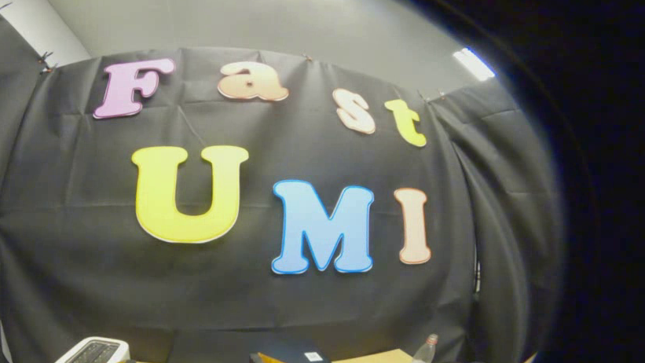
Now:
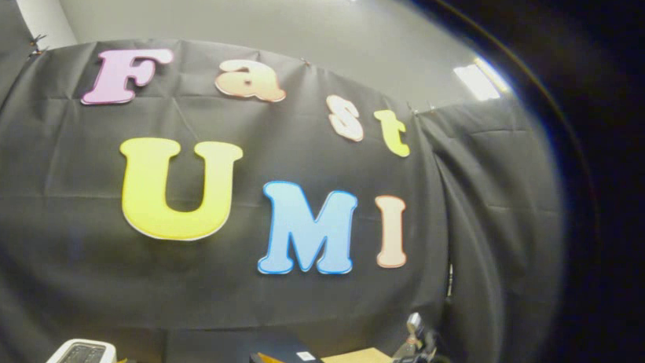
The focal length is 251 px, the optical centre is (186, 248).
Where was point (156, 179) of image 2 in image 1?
[166, 185]
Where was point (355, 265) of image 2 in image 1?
[375, 263]
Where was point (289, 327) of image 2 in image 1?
[307, 327]
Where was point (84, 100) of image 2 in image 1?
[95, 114]
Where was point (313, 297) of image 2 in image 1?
[332, 296]
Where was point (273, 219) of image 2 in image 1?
[285, 219]
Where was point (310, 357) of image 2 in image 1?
[318, 358]
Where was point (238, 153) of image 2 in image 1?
[244, 155]
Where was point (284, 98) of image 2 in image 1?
[288, 96]
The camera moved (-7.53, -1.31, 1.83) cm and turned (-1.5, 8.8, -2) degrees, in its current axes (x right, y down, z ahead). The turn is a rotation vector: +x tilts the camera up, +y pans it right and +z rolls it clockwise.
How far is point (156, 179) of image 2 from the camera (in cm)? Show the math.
In image 1: (166, 185)
Lens distortion: too large to triangulate
Depth by eye ≈ 69.2 cm
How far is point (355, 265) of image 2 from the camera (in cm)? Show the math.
In image 1: (375, 263)
Lens distortion: too large to triangulate
Depth by eye ≈ 76.2 cm
